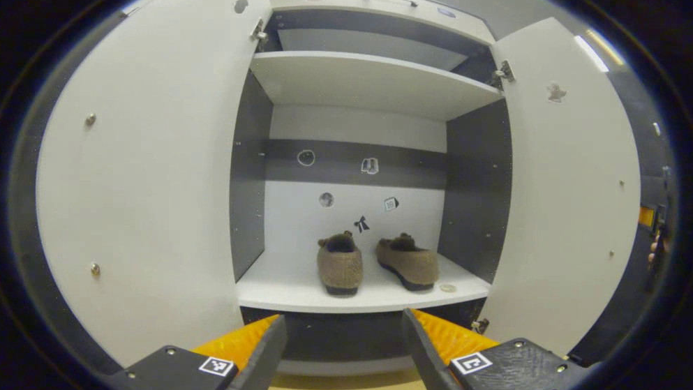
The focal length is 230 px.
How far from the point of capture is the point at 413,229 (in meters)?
0.59

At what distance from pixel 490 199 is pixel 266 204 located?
1.724 ft

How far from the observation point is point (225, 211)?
297mm

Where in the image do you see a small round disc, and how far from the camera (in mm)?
(448, 288), 378 mm

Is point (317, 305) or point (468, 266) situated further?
point (468, 266)

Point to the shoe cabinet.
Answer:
[372,4]

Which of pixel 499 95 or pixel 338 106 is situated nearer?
pixel 499 95

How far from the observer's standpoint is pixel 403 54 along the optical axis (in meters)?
0.47

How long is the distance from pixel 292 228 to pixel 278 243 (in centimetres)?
5.8

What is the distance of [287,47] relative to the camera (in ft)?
1.46

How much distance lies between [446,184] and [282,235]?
0.47m

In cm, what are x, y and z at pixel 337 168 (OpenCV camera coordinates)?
(-2.2, -7.6, 55.4)

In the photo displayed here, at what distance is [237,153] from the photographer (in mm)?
341

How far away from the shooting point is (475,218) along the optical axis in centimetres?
45.2

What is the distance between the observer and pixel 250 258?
0.44 meters

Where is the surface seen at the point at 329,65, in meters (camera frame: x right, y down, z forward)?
(-0.029, -0.271, 0.347)

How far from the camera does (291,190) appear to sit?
21.30 inches

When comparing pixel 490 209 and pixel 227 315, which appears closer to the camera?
pixel 227 315

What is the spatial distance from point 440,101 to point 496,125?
14.6cm
